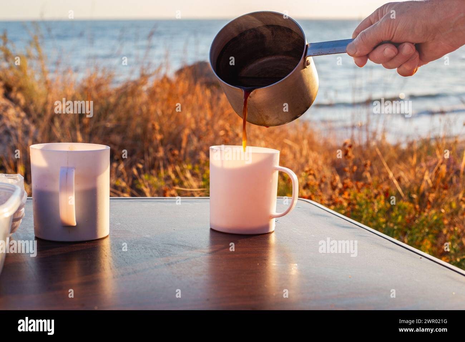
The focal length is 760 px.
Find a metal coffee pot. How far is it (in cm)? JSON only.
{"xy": [268, 66], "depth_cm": 90.1}
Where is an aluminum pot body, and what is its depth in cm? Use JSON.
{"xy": [277, 92], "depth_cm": 80.6}
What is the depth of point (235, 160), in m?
0.800
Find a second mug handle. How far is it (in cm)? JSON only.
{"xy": [67, 196], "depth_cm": 74.1}
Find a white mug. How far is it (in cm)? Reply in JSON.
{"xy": [71, 191], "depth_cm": 74.1}
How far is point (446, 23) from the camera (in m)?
0.936
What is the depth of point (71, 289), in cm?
64.5
